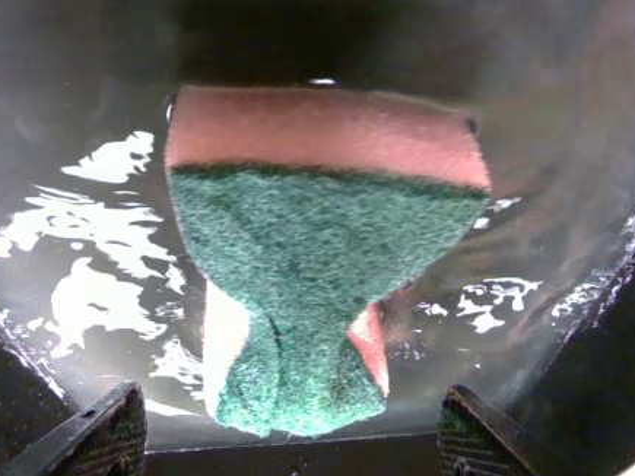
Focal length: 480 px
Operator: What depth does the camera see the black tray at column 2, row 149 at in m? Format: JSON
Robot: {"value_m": 0.090}
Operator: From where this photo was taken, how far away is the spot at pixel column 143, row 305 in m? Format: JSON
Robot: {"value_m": 0.129}
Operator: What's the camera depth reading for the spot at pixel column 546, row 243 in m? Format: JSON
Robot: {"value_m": 0.130}
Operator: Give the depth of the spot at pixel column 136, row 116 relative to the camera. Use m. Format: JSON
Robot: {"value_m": 0.089}
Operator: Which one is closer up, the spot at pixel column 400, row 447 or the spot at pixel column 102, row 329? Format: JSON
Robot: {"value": "spot at pixel column 102, row 329"}
